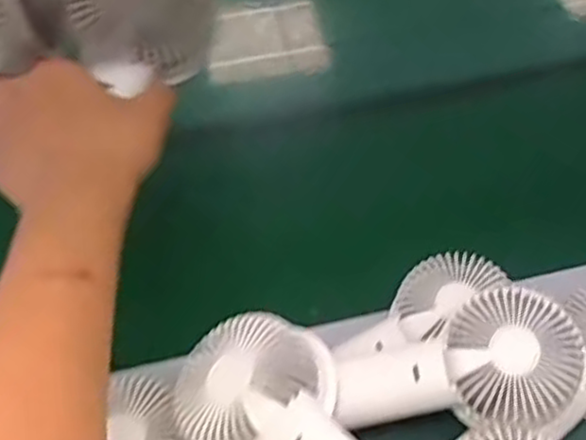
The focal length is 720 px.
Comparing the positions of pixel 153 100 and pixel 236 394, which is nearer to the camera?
pixel 236 394

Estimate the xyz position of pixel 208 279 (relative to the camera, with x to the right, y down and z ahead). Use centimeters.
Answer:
(-10.4, 7.6, 94.6)

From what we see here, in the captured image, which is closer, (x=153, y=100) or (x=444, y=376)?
(x=444, y=376)

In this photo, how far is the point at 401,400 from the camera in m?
0.410

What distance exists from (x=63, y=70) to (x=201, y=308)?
0.566 m

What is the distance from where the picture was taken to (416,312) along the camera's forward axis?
45.7cm

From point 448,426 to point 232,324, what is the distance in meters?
0.145

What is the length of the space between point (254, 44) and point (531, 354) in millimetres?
433

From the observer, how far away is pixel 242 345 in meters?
0.409

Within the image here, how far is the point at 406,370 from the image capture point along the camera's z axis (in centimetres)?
41.1

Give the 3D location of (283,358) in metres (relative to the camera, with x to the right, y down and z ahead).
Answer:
(-0.004, 0.076, 0.403)

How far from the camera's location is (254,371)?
0.395m

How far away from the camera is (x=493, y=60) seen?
32.01 inches

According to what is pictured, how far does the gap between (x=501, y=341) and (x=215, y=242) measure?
1.841 feet

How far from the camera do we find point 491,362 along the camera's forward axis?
0.392 metres

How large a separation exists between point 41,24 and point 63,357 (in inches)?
11.31

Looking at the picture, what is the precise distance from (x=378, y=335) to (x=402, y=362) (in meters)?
0.046

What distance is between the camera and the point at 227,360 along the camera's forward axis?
1.328 ft

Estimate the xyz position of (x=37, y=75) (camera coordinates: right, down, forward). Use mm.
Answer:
(-139, -80, 425)

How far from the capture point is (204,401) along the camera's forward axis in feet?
1.307
